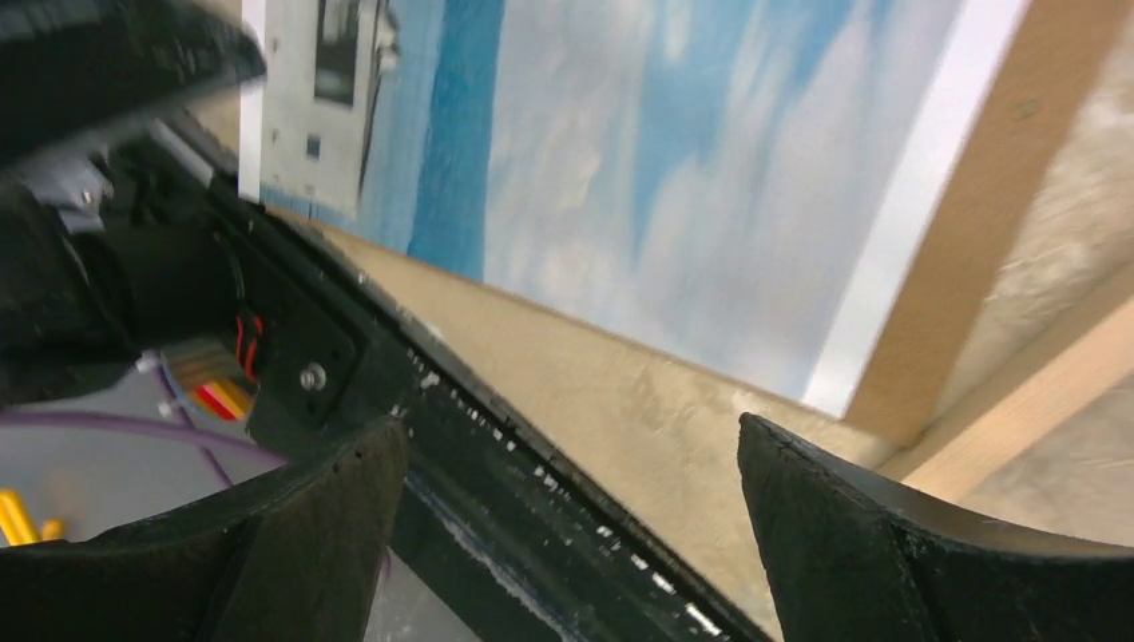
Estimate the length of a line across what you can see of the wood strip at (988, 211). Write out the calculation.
True size ≈ 2.3 cm
Edge pixels: (946, 190), (1019, 226)
Size in pixels = √((1019 - 946)² + (226 - 190)²) = 81 px
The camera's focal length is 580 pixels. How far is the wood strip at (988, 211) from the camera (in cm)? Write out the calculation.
Distance = focal length · true size / size in pixels = 580 · 2.3 / 81 = 16.5 cm
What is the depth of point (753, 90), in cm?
18.9
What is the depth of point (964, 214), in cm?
17.7
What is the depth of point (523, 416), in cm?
26.3
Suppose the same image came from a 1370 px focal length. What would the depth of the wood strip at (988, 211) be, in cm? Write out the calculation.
Distance = focal length · true size / size in pixels = 1370 · 2.3 / 81 = 38.9 cm
